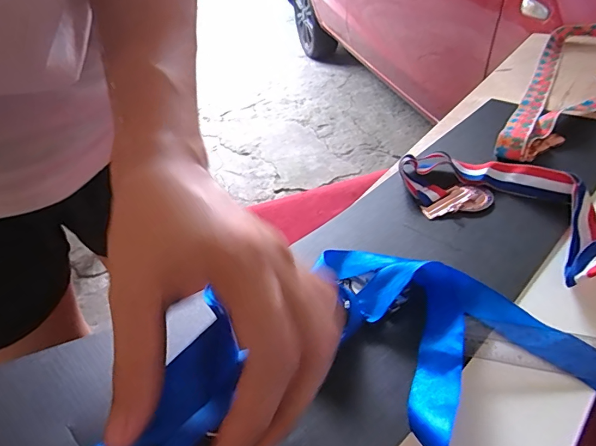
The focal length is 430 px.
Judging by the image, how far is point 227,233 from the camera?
0.181m

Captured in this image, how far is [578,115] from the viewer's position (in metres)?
0.455

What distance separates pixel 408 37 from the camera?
1.946 meters

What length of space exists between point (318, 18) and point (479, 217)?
7.640 ft

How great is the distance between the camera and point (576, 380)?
0.241 m

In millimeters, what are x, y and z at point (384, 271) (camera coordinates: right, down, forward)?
(60, 33, 301)

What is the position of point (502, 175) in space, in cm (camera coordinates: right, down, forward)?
(18.0, -4.2, 38.0)

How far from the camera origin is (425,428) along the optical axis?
0.720 ft

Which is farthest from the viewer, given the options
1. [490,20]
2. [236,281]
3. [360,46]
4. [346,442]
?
[360,46]

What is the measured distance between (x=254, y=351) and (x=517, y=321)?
189 mm

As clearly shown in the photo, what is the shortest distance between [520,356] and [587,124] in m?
0.319

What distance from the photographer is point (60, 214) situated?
432mm

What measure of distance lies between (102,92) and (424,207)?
0.951 feet

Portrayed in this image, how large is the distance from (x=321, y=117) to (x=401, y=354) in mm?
1945

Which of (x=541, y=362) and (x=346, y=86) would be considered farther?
(x=346, y=86)

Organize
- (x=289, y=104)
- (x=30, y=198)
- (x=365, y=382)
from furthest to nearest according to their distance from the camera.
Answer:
(x=289, y=104)
(x=30, y=198)
(x=365, y=382)

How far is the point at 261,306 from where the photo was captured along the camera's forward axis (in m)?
0.165

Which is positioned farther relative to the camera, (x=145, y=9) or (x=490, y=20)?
(x=490, y=20)

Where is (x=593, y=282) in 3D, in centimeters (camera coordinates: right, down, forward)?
(19.6, 3.9, 28.9)

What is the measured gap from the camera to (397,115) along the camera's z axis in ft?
6.834

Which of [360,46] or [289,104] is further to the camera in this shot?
[289,104]

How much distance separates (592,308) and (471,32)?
1479 millimetres

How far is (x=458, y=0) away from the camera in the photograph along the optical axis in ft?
5.330
